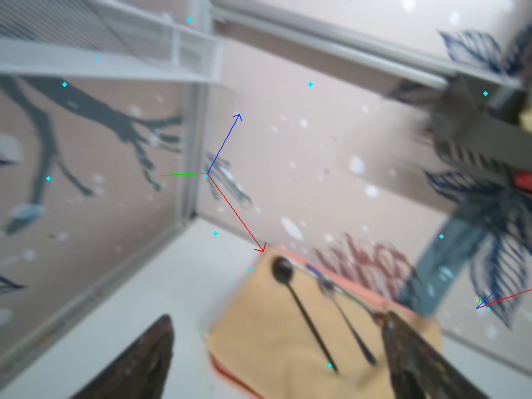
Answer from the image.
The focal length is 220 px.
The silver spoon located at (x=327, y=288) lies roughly 404 millimetres from the fingertips.
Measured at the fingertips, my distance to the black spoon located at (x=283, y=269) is 378 millimetres.
